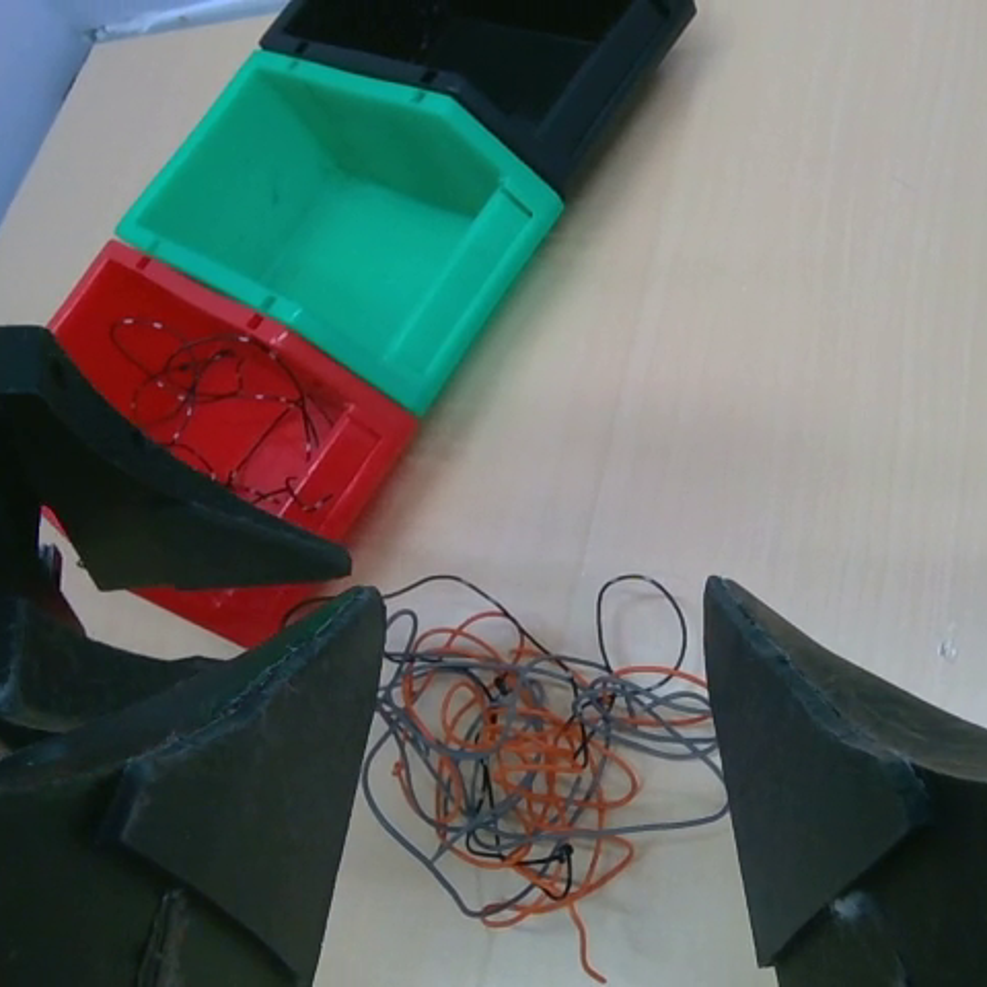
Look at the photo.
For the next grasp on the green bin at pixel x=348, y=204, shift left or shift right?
Left for the green bin at pixel x=348, y=204.
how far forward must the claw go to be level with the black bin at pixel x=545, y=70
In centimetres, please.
38.1 cm ahead.
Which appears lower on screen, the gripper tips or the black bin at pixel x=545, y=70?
The gripper tips are lower in the 2D image.
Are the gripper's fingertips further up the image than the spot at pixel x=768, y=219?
No.
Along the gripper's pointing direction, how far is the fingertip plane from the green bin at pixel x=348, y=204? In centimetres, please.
Close to 34.1 cm.
